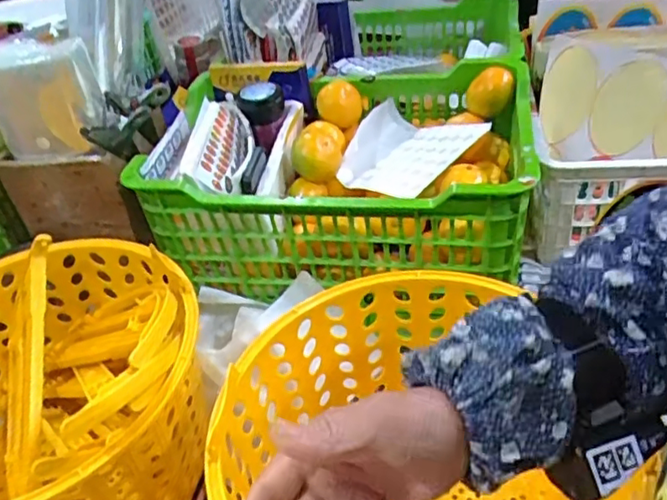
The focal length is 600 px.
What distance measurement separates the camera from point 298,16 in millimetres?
1089

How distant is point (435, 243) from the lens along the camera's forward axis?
69.9 cm

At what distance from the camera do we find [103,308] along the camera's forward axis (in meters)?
0.760

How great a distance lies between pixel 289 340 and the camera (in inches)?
23.08

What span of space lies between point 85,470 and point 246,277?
1.188 ft

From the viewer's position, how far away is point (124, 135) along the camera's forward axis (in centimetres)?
77.9

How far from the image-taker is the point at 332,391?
25.55 inches

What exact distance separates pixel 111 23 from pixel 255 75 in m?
0.230

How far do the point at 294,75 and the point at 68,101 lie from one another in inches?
13.04

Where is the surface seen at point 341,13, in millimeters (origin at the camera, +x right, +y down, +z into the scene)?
(16, -490, 1249)

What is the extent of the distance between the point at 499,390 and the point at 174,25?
138.9cm

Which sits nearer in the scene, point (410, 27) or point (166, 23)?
point (410, 27)

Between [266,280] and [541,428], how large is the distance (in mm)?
536

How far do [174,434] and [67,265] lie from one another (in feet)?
0.885

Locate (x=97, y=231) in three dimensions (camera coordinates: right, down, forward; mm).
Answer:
(-324, -26, 830)

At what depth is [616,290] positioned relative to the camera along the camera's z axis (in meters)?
0.327

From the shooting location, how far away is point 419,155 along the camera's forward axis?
0.791 metres

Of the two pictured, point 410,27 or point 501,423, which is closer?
point 501,423

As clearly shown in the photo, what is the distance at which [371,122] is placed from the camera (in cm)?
86.5

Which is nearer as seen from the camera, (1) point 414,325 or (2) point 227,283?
(1) point 414,325

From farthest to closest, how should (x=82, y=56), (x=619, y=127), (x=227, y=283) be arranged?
(x=619, y=127) → (x=227, y=283) → (x=82, y=56)

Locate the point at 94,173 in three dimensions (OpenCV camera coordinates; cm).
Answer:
(-30.4, -9.7, 76.7)

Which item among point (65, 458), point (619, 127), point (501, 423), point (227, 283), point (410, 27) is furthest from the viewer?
point (410, 27)
